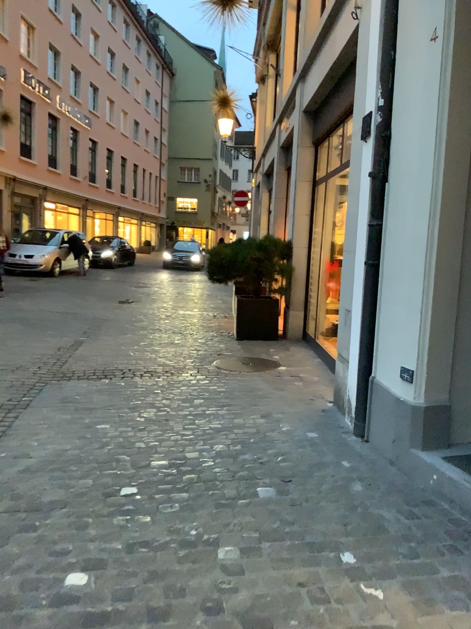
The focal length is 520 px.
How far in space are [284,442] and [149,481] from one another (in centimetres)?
101

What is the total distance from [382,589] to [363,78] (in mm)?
3367

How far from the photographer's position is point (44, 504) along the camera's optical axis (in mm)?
2557

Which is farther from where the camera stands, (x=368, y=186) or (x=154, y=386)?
(x=154, y=386)

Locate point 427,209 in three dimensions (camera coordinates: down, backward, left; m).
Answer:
(-0.52, -2.77, -1.02)

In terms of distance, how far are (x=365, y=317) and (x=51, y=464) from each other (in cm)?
224

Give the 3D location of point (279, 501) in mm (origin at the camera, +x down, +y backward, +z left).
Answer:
(973, -2621, -227)

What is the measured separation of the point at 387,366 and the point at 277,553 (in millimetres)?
1472

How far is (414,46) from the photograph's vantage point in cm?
301

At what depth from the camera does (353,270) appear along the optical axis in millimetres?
3943

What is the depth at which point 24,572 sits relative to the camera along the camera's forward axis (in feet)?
6.63

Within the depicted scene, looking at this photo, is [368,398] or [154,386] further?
[154,386]

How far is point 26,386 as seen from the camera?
452cm

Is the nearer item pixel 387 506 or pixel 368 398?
pixel 387 506

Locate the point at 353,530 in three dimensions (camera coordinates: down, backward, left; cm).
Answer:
(101, -235, -54)

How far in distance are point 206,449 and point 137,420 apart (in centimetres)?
75

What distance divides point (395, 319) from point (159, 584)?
78.7 inches

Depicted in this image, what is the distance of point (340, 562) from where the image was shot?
6.91 feet

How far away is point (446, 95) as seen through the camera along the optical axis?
8.71 ft

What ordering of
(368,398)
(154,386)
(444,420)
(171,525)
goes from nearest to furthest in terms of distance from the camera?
(171,525) < (444,420) < (368,398) < (154,386)

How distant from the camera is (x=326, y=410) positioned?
4.15 metres

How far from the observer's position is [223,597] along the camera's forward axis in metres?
1.89

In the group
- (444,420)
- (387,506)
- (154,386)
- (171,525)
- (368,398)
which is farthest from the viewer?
(154,386)
